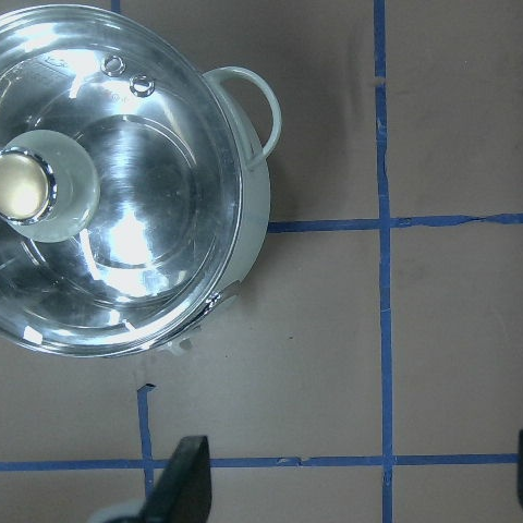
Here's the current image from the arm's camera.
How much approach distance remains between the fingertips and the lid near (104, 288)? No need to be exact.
26cm or so.
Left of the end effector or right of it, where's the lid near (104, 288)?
Left, no doubt.
